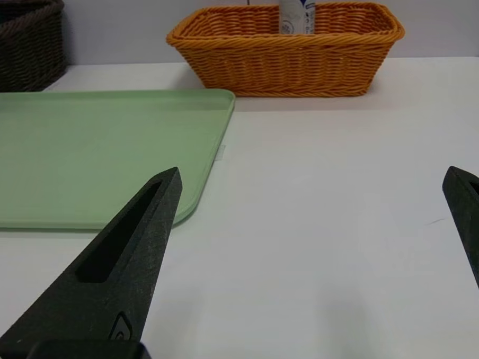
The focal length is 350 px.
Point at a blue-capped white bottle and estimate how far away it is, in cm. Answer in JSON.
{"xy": [298, 19], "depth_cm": 45.9}
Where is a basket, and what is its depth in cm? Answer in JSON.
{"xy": [258, 62], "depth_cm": 43.1}
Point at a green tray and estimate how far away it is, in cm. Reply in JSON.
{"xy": [51, 155], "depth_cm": 37.3}
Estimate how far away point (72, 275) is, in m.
0.074
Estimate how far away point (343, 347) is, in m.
0.199
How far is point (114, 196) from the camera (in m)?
0.312
